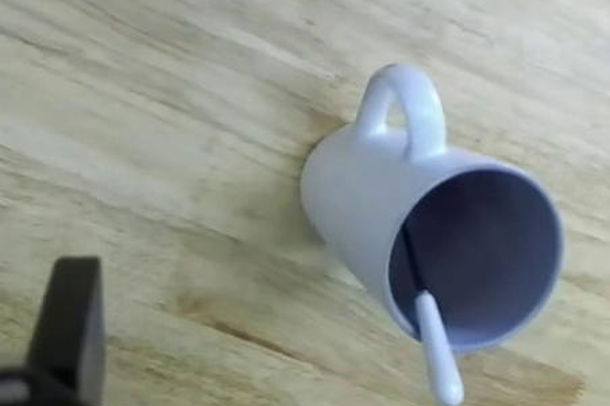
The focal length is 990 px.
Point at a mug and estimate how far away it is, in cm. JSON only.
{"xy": [362, 196], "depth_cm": 44.5}
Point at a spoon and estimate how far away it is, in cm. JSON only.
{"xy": [439, 354], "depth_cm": 40.0}
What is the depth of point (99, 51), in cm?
48.7
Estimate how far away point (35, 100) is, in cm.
48.6
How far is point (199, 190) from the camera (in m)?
0.517
